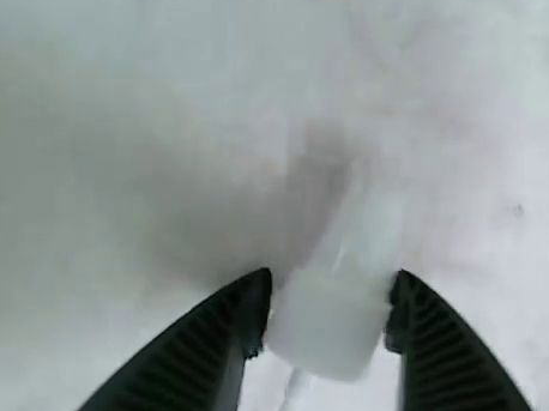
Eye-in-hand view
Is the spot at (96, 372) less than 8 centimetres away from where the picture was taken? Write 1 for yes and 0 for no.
0
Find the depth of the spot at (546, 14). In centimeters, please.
12.7 centimetres
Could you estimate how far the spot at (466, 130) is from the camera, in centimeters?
13.0 centimetres
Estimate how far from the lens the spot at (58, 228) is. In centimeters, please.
12.5 centimetres
